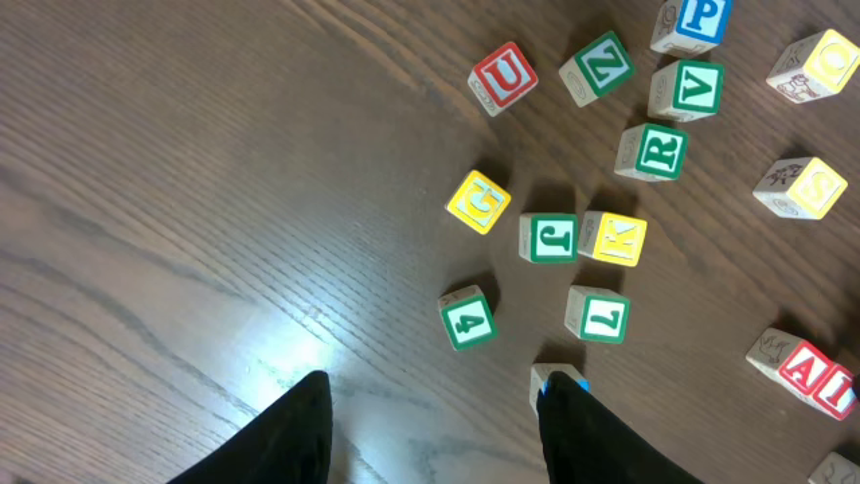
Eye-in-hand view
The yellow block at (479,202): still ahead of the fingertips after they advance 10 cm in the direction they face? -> Yes
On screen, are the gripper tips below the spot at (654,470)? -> No
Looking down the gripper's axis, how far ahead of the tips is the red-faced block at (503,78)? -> About 20.7 cm
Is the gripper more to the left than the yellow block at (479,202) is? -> Yes
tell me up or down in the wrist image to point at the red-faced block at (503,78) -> Up
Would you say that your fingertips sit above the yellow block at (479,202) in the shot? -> No
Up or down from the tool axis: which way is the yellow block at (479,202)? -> Down
